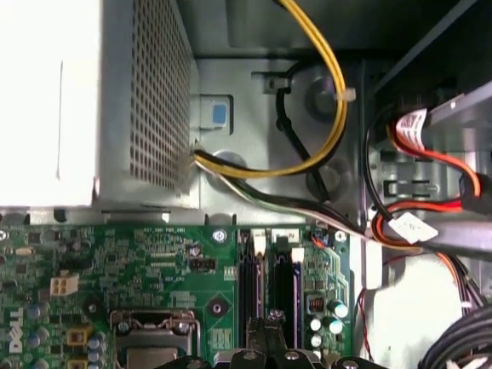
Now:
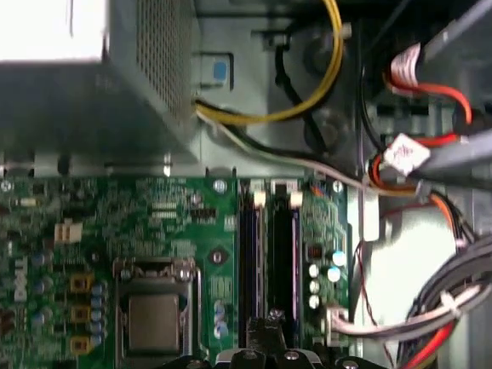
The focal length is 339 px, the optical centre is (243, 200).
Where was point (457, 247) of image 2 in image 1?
[463, 309]
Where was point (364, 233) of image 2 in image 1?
[367, 281]
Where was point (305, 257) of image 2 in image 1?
[306, 309]
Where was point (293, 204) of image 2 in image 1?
[294, 259]
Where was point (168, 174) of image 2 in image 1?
[166, 221]
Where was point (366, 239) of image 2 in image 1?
[368, 287]
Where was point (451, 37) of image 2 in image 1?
[459, 108]
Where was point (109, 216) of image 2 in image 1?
[106, 266]
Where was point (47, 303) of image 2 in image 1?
[43, 356]
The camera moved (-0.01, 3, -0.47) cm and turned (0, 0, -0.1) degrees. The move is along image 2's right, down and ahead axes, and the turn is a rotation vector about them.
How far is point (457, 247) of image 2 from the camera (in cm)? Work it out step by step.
Same point in image 1: (463, 309)
Lens distortion: small
With the camera's turn undone = (463, 309) rotated by (0, 0, 0.1) degrees = (463, 309)
Shift in y = 309 - 247 = 62 px
Pixels from centre = 309 - 200 = 109 px
Depth = (focal length * move down - pixels from centre * move ahead) / shift = (339 * 3 - 109 * (-0.47)) / 62 = (1017 - (-51.23)) / 62 = 1068.23 / 62 = 17.2 cm
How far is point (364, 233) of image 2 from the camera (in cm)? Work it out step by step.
Same point in image 1: (367, 281)
Lens distortion: small
With the camera's turn undone = (367, 281) rotated by (0, 0, 0.1) degrees = (367, 281)
Shift in y = 281 - 233 = 48 px
Pixels from centre = 281 - 200 = 81 px
Depth = (focal length * move down - pixels from centre * move ahead) / shift = (339 * 3 - 81 * (-0.47)) / 48 = (1017 - (-38.07)) / 48 = 1055.07 / 48 = 22.0 cm
